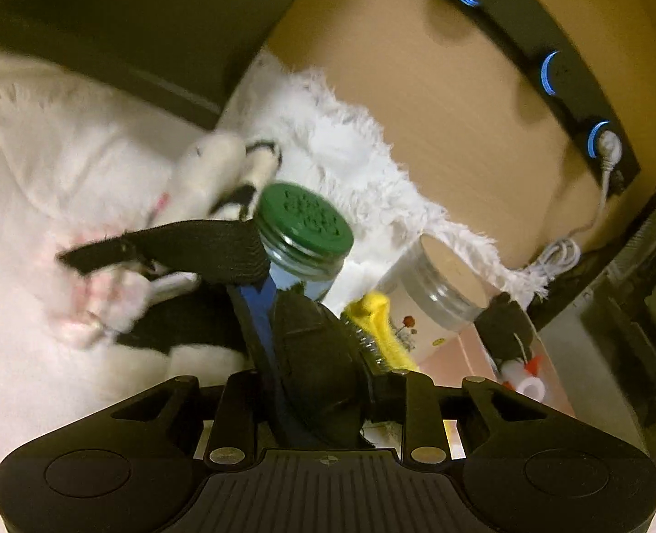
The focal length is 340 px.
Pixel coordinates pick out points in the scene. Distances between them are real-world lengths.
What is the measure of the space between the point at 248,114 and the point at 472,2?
0.858 ft

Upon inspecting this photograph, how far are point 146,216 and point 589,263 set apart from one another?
608mm

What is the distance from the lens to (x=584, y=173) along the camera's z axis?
0.40m

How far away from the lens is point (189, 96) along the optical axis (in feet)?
0.63

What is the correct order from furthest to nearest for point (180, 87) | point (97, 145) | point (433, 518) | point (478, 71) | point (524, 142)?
1. point (524, 142)
2. point (478, 71)
3. point (97, 145)
4. point (180, 87)
5. point (433, 518)

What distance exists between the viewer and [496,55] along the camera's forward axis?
0.988 feet

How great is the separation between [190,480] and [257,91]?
29.7cm

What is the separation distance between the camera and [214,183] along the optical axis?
7.37 inches

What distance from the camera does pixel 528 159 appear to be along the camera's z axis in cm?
38.5

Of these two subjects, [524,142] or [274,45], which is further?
[524,142]

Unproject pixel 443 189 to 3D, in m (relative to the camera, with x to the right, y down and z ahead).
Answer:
(0.145, -0.097, 0.407)

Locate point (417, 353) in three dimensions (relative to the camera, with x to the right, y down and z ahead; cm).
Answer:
(6.6, 6.4, 24.2)

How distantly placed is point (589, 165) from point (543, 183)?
93 mm

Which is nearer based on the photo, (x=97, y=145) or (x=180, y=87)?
(x=180, y=87)

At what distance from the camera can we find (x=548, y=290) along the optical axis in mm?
480

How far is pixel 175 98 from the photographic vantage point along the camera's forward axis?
191 millimetres

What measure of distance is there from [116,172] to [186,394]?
225mm

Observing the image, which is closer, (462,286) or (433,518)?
(433,518)

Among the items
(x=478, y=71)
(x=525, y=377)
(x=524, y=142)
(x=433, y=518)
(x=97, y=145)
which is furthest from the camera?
(x=524, y=142)

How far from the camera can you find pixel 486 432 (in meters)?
0.07

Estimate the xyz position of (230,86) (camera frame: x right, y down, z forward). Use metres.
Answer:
(-0.063, -0.116, 0.192)

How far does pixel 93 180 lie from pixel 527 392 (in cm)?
40.6

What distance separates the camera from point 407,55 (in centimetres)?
30.5
